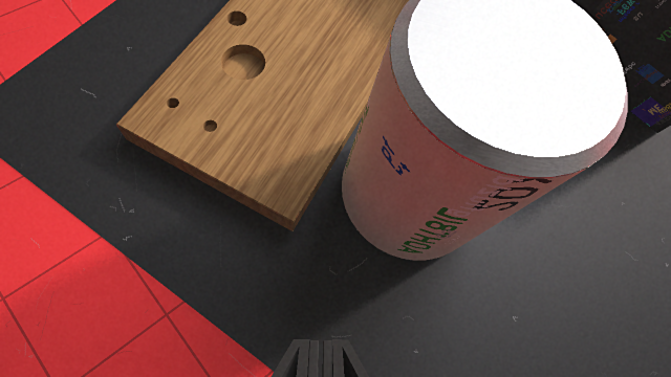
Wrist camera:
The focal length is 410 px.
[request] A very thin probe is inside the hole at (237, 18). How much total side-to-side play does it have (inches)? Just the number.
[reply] 0.4
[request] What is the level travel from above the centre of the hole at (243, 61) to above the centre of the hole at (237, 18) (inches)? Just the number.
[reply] 1.2
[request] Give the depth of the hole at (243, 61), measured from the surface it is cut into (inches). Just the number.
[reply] 0.3
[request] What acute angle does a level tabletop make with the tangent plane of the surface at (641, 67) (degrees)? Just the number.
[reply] 90
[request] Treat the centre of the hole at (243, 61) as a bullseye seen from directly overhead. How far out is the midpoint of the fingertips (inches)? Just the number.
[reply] 6.0
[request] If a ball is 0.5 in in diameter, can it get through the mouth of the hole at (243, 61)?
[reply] yes
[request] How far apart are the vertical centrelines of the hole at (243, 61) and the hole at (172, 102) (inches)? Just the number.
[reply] 1.7
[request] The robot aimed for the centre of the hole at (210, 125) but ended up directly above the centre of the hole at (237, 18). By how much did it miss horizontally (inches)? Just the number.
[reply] 2.8
